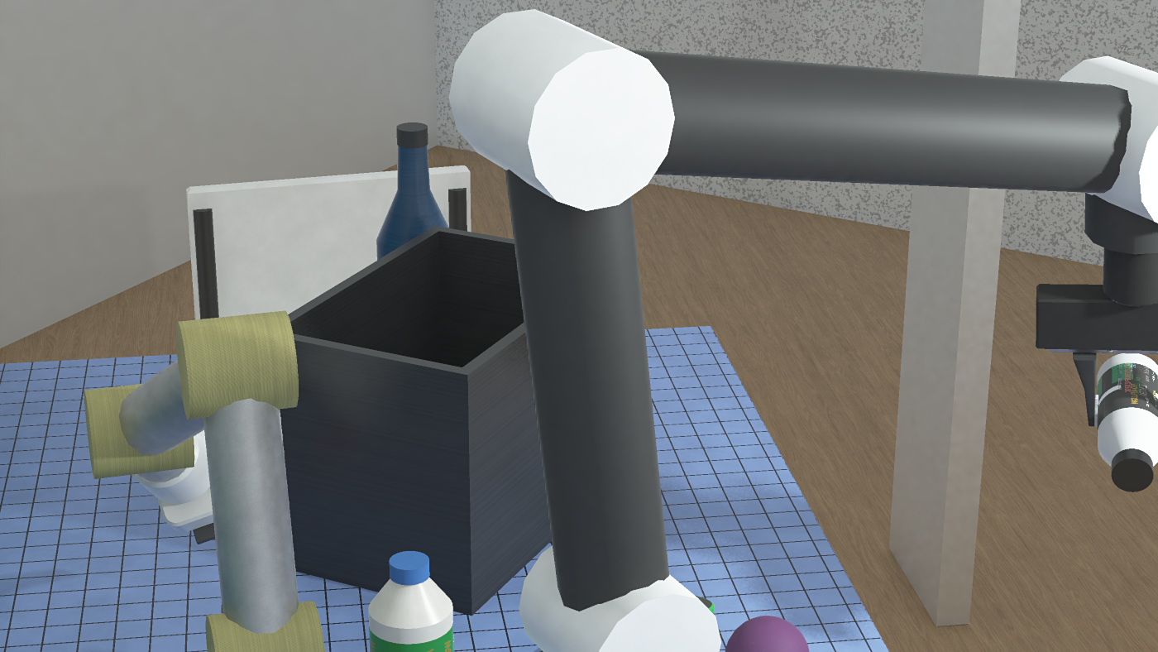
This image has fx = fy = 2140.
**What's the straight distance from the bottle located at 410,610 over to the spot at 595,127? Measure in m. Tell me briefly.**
About 0.50 m apart.

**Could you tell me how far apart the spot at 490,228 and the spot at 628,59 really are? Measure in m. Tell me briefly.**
4.27 m or so.

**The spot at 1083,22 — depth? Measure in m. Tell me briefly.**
Somewhere near 5.08 m.

